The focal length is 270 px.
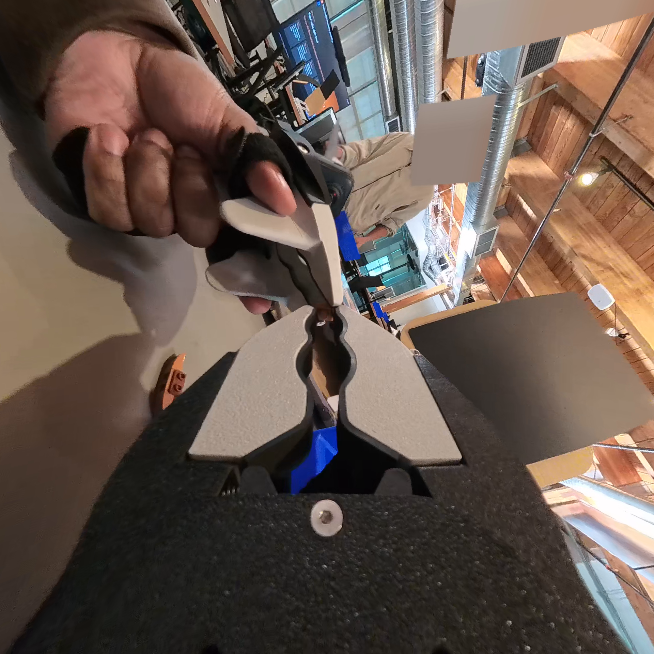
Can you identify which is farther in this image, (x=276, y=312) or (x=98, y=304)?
(x=276, y=312)

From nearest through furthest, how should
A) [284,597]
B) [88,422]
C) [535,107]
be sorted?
[284,597] → [88,422] → [535,107]

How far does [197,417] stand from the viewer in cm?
7.2

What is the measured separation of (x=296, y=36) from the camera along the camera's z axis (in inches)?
178.84

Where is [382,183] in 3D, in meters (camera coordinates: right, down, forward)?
(0.308, -0.805, 1.536)

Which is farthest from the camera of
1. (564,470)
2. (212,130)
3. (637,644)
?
(637,644)

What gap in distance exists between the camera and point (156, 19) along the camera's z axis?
0.144m

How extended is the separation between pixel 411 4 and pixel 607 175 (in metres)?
3.499

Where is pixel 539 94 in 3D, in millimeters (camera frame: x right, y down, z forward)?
(1970, -2159, 2545)

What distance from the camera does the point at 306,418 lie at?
72 millimetres

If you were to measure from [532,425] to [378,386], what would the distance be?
0.551 metres

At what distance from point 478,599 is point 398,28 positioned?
633.3 cm

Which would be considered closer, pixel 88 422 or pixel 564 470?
pixel 88 422

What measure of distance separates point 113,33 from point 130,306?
0.139m

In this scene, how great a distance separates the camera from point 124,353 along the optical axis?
153 mm

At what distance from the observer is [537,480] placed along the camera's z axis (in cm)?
45.0

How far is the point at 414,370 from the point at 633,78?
3.640m

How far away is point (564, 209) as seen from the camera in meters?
3.187

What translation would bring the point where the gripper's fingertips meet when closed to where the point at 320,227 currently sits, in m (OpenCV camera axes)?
(-0.003, -0.043, -0.002)

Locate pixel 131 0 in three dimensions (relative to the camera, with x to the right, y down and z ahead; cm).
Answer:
(-9.8, -16.4, 13.8)

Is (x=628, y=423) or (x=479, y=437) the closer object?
(x=479, y=437)

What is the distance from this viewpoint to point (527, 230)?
13.635 feet

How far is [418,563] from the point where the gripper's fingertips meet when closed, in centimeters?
11.1

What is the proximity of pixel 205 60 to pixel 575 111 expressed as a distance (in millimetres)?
3716

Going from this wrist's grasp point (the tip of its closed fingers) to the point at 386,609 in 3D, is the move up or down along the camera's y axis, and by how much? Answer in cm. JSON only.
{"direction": "down", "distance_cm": 5.0}

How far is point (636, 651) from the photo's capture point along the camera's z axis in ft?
13.059

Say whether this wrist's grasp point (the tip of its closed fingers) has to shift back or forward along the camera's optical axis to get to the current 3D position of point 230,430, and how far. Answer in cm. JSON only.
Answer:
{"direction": "back", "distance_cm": 7.5}
